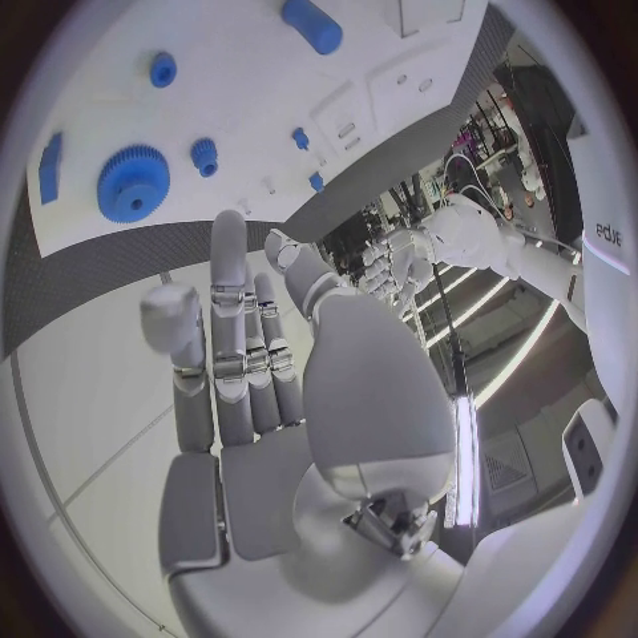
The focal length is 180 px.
In terms of distance from the camera, does the point at (408, 141) exceed the point at (176, 174)? Yep.
how far behind the point at (262, 134), depth-wise, is the point at (291, 335)? A rough figure will do. Use a full sentence. Compared with the point at (262, 134), the point at (291, 335) is farther from the lens by 1310mm.
The point at (204, 238) and the point at (164, 415): which one is nearer to the camera? Use a full sentence. For the point at (204, 238) versus the point at (164, 415), closer to the camera is the point at (204, 238).
What's the camera depth reading for the point at (197, 145)? A rough figure will do. Use a full sentence. The distance between the lens and the point at (197, 145) is 106mm.
Checking: how far is the point at (204, 238) from the point at (262, 134)? A rough figure will do. Use a full sentence. Between the point at (204, 238) and the point at (262, 134), the distance is 177mm.
How much is the distance from the point at (408, 141) to the point at (291, 335)? A rough figure will do. Use a full sentence. Going straight from the point at (408, 141) to the point at (291, 335) covers 1295mm.
Straight-line distance, the point at (197, 145) to the point at (176, 174)? A rough figure will do. Use a full sentence. A straight line from the point at (197, 145) to the point at (176, 174) would be 33mm long.
